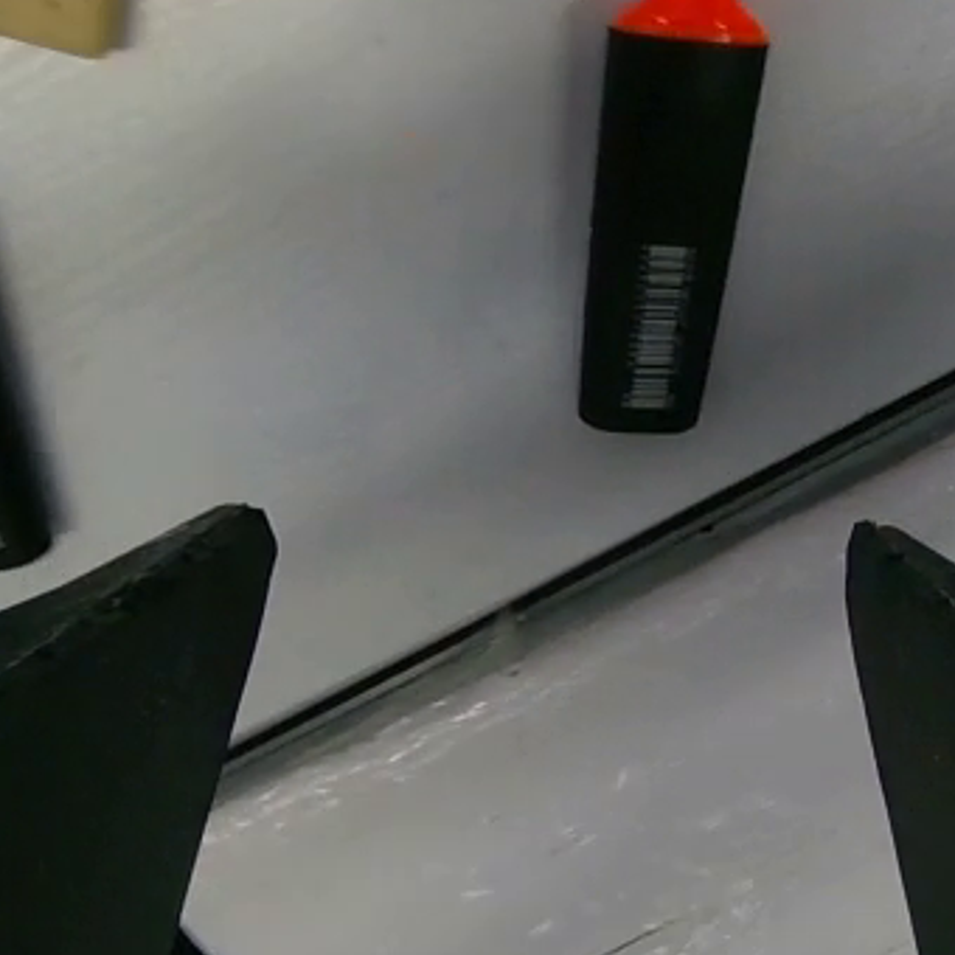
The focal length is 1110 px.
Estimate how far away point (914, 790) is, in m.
0.119
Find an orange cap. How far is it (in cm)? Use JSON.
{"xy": [692, 7], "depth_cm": 18.0}
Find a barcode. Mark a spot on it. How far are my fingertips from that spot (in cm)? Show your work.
Where the fingertips would meet: at (550, 541), depth ≈ 14.9 cm
Barcode: at (667, 265), depth ≈ 19.5 cm
Ahead = object depth − fingertip depth = 19.5 − 14.9 = 4.6 cm
Right of the fingertips ≈ 1.9 cm
Down from the fingertips ≈ -4.3 cm
Distance = √(ahead² + right² + down²) = √(4.6² + 1.9² + (-4.3)²) = 6.6 cm
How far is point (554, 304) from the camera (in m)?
0.210
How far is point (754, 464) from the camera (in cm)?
23.2
